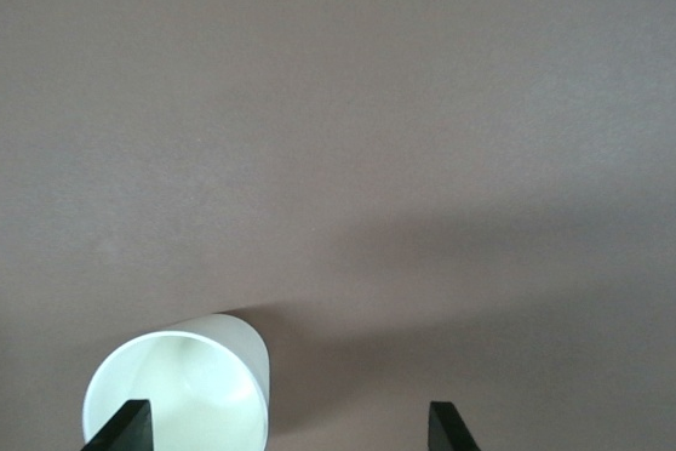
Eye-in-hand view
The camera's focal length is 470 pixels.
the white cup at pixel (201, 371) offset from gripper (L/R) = left by 2 in
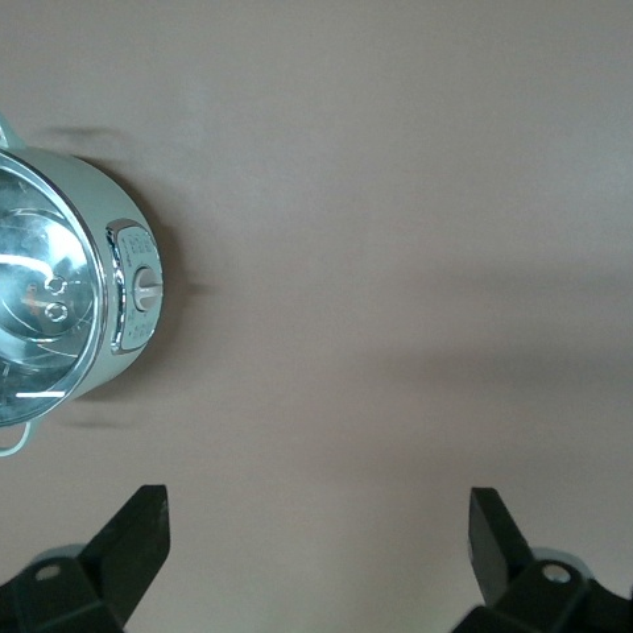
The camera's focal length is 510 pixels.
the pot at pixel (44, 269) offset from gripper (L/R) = left by 11 in
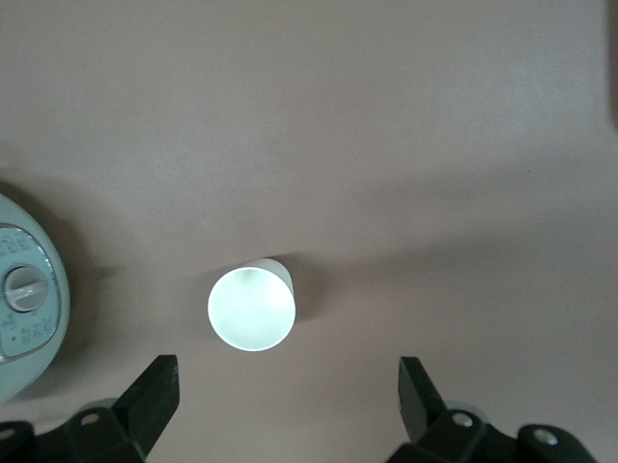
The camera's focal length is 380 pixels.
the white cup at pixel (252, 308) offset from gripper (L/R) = left by 2 in
